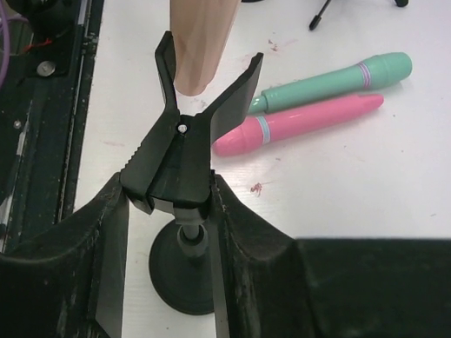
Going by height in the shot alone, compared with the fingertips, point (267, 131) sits higher.
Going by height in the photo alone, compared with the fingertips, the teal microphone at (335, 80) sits higher.
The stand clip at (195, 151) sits 0.019 metres from the gripper's fingertips.
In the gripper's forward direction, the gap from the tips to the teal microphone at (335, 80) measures 0.267 metres.
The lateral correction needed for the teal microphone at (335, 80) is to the right.
